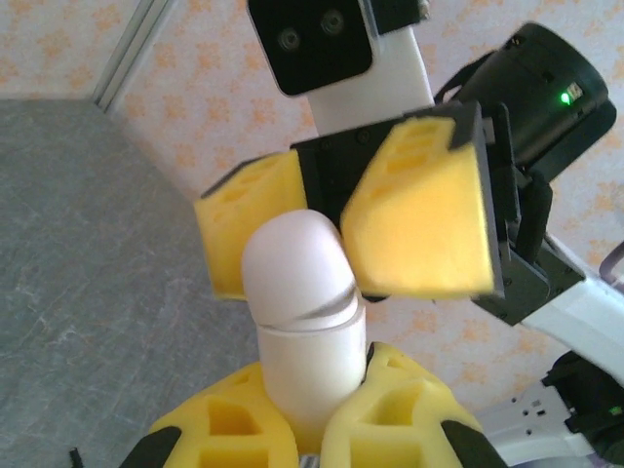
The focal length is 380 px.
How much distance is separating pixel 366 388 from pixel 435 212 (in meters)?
0.038

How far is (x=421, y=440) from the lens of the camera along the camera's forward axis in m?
0.057

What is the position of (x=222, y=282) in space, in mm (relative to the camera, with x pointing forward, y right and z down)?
(95, -21, 12)

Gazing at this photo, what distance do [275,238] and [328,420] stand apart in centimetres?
3.5

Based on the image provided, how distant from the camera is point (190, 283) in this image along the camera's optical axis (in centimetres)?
61.6

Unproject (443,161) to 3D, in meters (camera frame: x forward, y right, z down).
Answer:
(0.082, 0.029, -0.016)

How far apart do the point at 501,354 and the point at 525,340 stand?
0.050 meters

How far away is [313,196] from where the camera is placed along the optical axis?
0.153m

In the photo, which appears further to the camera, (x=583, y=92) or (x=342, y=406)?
(x=583, y=92)

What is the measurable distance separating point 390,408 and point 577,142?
20.5 cm

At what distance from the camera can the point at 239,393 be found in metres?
0.075

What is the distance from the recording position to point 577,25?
20.90 inches

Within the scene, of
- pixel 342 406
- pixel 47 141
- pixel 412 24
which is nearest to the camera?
pixel 342 406

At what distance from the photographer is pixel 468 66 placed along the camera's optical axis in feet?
0.752

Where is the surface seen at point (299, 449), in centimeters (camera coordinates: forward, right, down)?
(7.2, -0.1, 4.1)

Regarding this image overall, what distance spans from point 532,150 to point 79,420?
0.464m

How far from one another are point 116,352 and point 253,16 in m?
0.444

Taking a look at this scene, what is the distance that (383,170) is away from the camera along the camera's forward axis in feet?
0.299

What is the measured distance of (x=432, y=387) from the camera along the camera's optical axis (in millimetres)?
72

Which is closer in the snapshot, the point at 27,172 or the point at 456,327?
the point at 27,172

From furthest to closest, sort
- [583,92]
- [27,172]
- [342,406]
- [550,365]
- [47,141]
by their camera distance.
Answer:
[550,365]
[47,141]
[27,172]
[583,92]
[342,406]

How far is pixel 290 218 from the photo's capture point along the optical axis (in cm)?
7.3

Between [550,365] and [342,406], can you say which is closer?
[342,406]
